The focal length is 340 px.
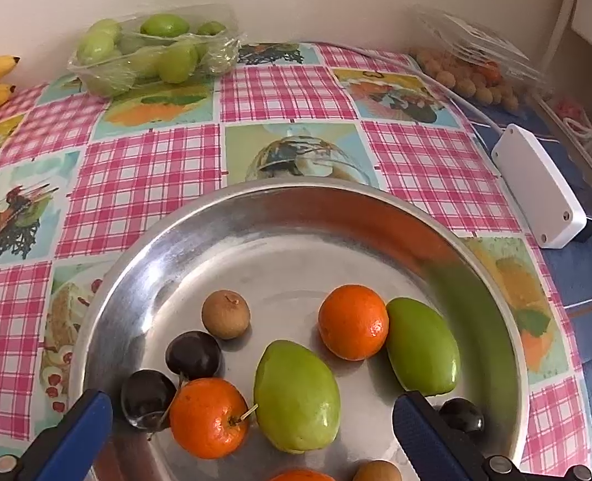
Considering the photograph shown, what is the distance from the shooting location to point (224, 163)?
0.826ft

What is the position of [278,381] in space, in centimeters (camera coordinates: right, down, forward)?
(-0.7, 5.9, 13.4)

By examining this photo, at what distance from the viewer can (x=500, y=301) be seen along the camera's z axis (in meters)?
0.167

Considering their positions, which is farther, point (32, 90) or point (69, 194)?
point (32, 90)

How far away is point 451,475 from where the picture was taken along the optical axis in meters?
0.063

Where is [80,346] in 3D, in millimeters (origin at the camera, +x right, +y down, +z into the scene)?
(-102, 48, 132)

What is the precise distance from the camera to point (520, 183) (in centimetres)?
26.4

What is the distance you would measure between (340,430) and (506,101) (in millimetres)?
447

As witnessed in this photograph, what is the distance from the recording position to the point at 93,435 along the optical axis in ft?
0.245

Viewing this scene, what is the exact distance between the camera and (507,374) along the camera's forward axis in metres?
0.149

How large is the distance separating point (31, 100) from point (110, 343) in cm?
40.0

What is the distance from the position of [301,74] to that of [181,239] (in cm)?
26.3

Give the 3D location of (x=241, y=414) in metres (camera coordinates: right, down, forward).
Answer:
(-0.022, 0.075, 0.132)

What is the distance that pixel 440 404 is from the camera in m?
0.161

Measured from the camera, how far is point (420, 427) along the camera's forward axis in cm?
8.3

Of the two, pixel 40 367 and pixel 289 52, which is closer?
pixel 40 367

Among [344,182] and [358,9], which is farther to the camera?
[358,9]

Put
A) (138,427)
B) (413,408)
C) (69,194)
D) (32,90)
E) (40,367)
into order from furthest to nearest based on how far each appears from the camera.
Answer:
(32,90) > (69,194) > (40,367) > (138,427) > (413,408)

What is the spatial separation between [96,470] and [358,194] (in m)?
0.200

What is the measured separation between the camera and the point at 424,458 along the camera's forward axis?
0.255ft

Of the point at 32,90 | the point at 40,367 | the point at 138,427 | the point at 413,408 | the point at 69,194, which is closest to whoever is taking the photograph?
the point at 413,408

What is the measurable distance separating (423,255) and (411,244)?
0.033 ft

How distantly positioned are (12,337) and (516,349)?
30.6 centimetres
